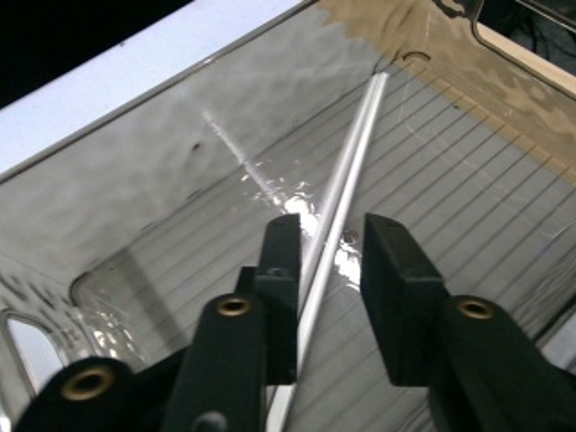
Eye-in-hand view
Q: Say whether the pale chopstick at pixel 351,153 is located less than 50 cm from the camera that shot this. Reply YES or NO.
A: YES.
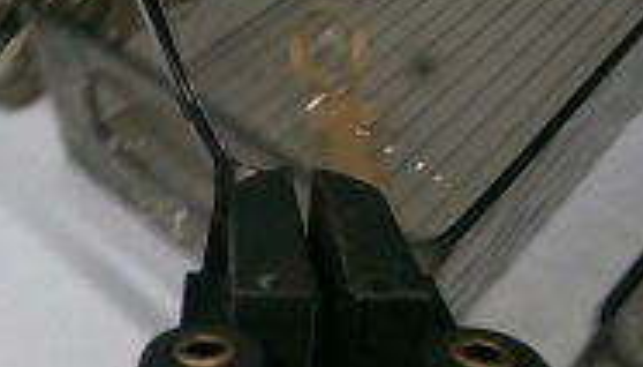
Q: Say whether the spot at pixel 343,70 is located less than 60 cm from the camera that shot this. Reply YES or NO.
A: YES.
